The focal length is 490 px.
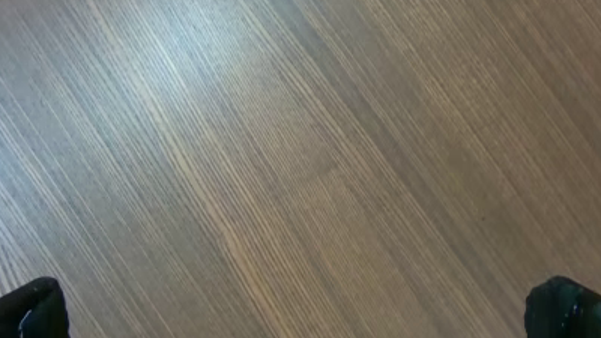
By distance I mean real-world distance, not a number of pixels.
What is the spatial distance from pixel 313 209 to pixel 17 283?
203mm

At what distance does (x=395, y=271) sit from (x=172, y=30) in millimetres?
237

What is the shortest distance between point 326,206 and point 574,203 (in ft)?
0.634

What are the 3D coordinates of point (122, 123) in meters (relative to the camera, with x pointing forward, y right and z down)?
(0.341, -0.125, -0.032)

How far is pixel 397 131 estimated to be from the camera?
363mm

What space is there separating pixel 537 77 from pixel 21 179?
387 mm

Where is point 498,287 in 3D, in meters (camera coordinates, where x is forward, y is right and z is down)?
(0.363, 0.145, 0.087)

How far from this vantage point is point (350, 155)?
1.173 feet

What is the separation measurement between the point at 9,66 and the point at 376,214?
27.8 centimetres

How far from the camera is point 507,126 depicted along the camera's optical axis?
37.3 centimetres

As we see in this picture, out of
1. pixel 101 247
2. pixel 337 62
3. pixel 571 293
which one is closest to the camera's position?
pixel 571 293

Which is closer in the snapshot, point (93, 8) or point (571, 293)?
point (571, 293)

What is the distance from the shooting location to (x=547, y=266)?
368mm

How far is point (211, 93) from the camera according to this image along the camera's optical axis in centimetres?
34.9

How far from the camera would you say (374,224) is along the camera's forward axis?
0.356m

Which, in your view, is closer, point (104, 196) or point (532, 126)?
point (104, 196)

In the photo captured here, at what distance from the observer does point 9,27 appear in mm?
337

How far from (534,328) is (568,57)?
1.144ft

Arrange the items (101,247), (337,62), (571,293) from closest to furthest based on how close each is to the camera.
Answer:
1. (571,293)
2. (101,247)
3. (337,62)

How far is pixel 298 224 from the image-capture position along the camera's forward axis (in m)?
0.350

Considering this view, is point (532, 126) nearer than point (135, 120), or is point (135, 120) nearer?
point (135, 120)

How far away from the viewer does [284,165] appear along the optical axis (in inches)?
13.84

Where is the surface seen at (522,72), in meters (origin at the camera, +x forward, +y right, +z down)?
(0.377, 0.175, -0.076)
